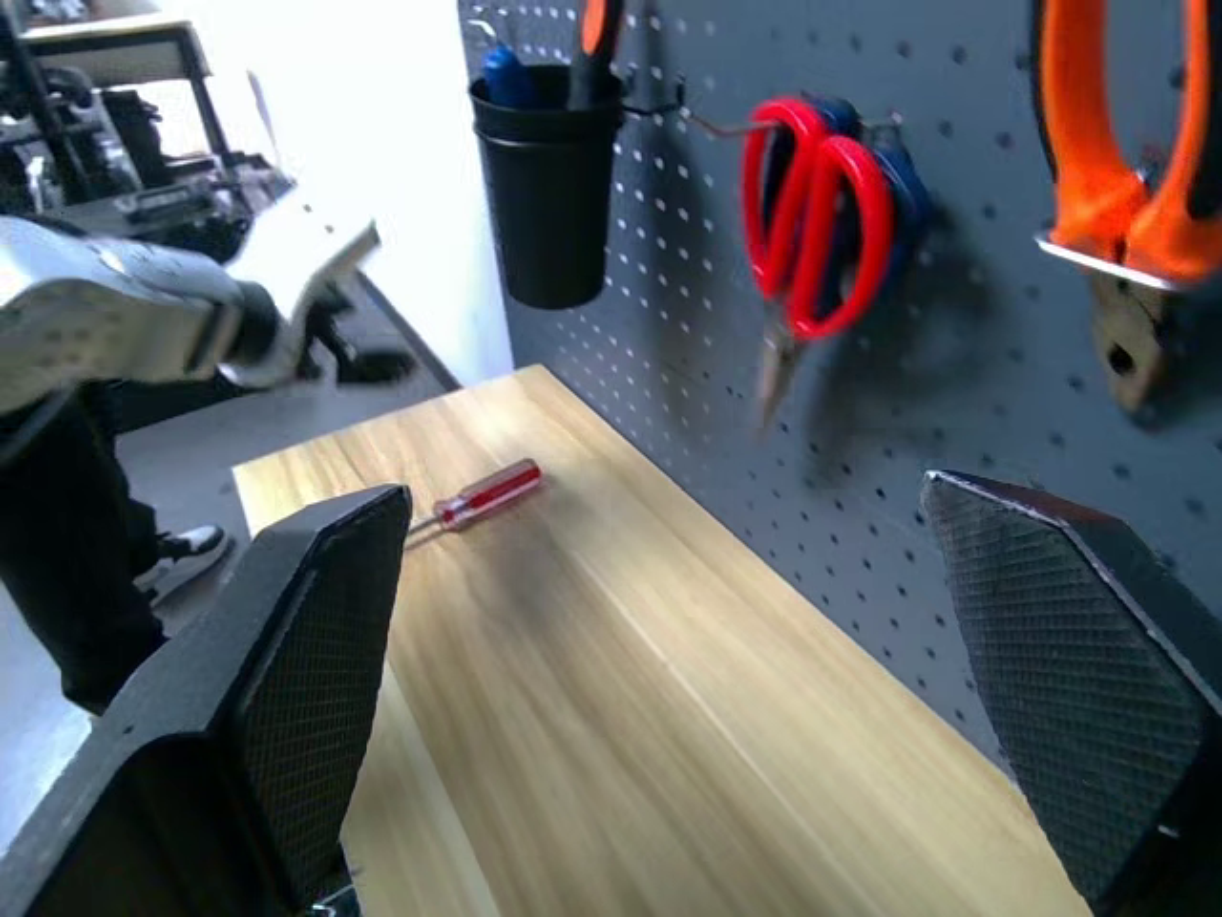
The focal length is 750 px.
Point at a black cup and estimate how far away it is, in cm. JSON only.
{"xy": [548, 157], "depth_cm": 38.6}
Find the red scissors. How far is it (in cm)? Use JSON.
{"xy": [791, 237], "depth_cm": 30.7}
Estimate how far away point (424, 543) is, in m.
0.551
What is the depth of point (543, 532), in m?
0.547
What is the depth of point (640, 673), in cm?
43.7
